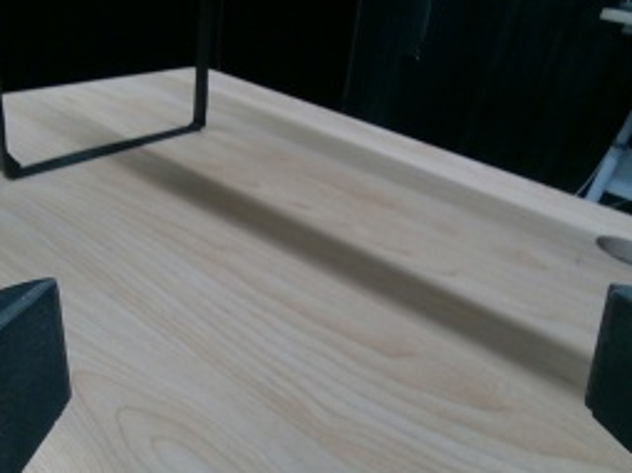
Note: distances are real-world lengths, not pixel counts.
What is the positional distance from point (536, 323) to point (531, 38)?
1.862 metres

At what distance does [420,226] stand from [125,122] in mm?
289

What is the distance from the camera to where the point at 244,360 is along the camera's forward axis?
251 mm

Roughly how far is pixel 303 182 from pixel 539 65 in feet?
5.804

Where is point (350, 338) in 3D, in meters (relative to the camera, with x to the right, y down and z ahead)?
(0.017, 0.053, 0.280)

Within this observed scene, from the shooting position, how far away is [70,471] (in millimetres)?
184

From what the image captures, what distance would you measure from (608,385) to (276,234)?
11.14 inches

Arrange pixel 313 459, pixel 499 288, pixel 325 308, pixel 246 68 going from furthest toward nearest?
pixel 246 68 → pixel 499 288 → pixel 325 308 → pixel 313 459

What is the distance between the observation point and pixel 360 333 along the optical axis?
28.5cm

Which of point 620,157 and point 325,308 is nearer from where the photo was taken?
point 325,308

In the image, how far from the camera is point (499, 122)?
81.84 inches

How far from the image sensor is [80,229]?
1.070 feet

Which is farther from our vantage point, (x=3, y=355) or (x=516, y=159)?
(x=516, y=159)

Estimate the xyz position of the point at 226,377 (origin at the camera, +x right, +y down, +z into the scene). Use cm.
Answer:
(-4.1, 6.4, 23.9)

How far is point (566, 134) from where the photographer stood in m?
1.952

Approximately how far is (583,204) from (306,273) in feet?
1.021

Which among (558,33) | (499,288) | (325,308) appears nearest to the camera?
(325,308)

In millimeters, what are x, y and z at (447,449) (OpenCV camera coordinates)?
(55, 90, 227)

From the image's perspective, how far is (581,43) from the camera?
6.061 feet

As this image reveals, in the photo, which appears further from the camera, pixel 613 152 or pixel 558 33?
pixel 558 33

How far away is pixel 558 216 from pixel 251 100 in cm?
34.8

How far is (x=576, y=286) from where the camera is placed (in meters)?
0.369

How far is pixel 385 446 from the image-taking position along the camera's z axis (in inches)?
8.72
